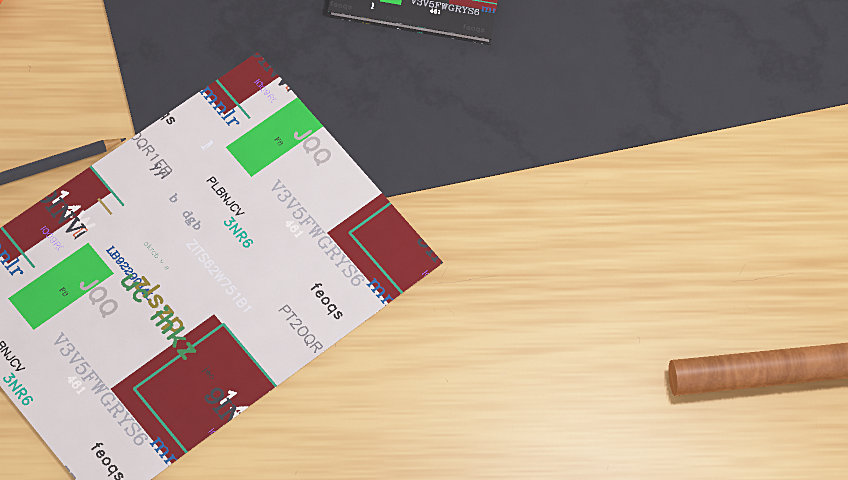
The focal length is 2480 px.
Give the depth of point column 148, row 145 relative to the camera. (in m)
1.76m
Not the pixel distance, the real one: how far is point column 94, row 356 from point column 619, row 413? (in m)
0.36m
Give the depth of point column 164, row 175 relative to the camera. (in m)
1.75m
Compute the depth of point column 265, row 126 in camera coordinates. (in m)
1.77m
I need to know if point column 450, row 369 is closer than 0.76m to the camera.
no
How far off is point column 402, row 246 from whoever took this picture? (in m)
1.74m
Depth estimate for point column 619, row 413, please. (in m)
1.71m
